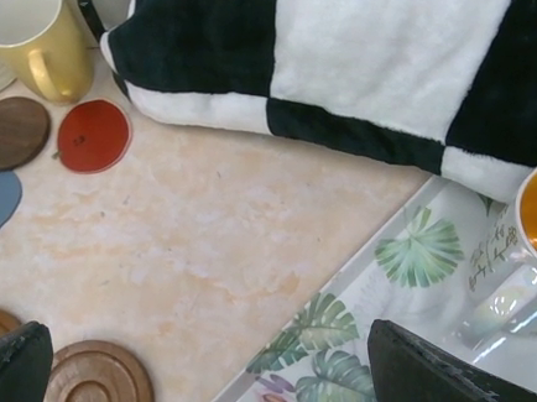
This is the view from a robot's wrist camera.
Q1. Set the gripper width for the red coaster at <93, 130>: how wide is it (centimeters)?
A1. 7.6 centimeters

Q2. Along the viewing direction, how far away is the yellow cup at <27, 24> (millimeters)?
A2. 498 millimeters

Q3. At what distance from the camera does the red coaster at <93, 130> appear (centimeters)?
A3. 54.1 centimeters

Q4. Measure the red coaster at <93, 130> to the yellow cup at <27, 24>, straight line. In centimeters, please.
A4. 11.3 centimeters

